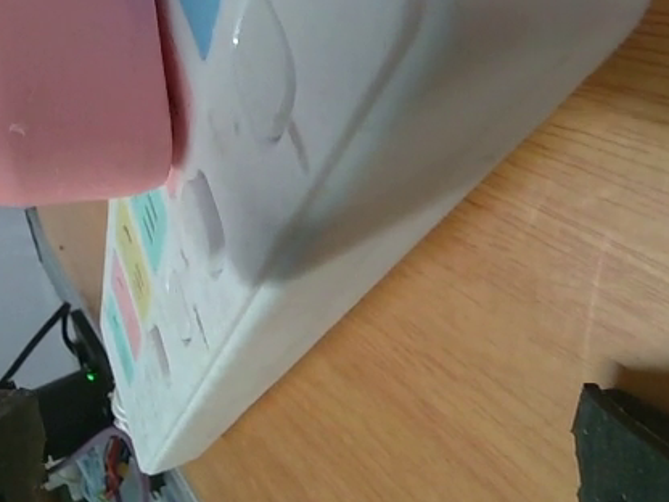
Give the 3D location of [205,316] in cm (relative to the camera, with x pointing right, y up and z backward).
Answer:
(-2.4, -1.2, -11.9)

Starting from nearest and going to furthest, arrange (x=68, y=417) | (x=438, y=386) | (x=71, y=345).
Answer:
(x=438, y=386), (x=68, y=417), (x=71, y=345)

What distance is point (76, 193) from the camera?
10.0 cm

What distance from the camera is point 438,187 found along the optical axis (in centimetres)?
8.1

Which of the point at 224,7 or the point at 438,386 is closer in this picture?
the point at 224,7

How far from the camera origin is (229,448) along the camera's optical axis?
0.993 ft

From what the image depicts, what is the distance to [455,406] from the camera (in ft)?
0.434

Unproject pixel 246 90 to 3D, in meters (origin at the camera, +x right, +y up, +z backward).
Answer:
(-0.011, 0.019, -0.075)

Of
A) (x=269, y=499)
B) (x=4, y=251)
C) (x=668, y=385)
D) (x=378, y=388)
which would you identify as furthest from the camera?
(x=4, y=251)

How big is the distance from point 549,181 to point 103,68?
69 mm

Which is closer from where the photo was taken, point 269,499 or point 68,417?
point 269,499

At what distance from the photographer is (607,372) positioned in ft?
0.316

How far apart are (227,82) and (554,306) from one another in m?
0.060

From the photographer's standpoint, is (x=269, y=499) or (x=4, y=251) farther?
(x=4, y=251)

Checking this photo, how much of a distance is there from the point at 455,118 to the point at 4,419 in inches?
2.73

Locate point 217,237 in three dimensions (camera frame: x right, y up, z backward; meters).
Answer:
(-0.018, 0.002, -0.099)

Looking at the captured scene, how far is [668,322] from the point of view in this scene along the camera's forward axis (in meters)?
0.085

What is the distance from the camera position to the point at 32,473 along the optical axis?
92mm

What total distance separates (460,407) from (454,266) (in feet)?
0.107

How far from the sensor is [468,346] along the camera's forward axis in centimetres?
12.2

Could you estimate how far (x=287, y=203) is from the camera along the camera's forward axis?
73 millimetres

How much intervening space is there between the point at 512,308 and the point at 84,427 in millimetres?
492

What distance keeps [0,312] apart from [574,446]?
0.832m
